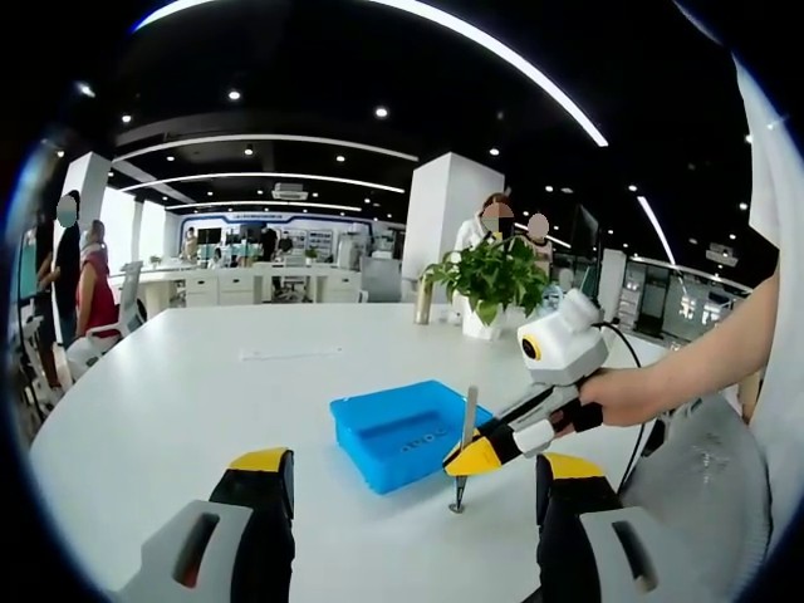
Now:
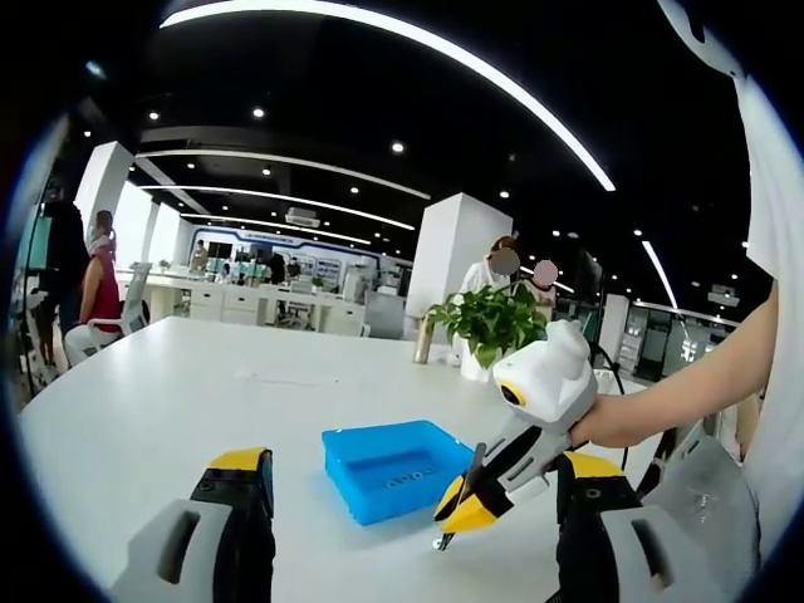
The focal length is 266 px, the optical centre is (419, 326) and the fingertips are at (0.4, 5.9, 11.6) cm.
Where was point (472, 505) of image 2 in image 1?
[485, 467]
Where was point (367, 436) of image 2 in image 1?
[375, 402]
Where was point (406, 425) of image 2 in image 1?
[414, 387]
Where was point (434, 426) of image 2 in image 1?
[441, 386]
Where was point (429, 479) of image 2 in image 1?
[441, 440]
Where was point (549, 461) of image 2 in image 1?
[558, 407]
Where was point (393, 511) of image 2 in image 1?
[409, 477]
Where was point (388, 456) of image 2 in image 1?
[399, 420]
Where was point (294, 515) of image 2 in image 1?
[311, 492]
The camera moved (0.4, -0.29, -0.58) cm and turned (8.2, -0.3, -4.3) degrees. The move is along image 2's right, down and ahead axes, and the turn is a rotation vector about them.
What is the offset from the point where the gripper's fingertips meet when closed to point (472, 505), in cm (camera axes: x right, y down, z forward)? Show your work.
Match in image 1: (485, 467)
Lens distortion: too large to triangulate
Depth by eye ≈ 17.8 cm
Right of the camera ≈ 4.4 cm
Down from the camera ≈ 14.6 cm
Offset = (right, down, depth) - fingertips = (4.4, 14.6, 17.8) - (0.4, 5.9, 11.6) = (4.0, 8.7, 6.2) cm
Between the fingers? no
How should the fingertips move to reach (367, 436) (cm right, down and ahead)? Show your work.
Match in image 1: (375, 402)
Lens distortion: small
With the camera's turn undone = (375, 402) rotated by (-8.2, 0.3, 4.3) degrees = (367, 441)
Parallax in y = 441 - 436 = 5 px, too small to triangulate
Depth by eye ≈ 31.9 cm
Right of the camera ≈ -6.7 cm
Down from the camera ≈ 14.2 cm
Offset = (right, down, depth) - fingertips = (-6.7, 14.2, 31.9) - (0.4, 5.9, 11.6) = (-7.1, 8.3, 20.3) cm
Between the fingers? no
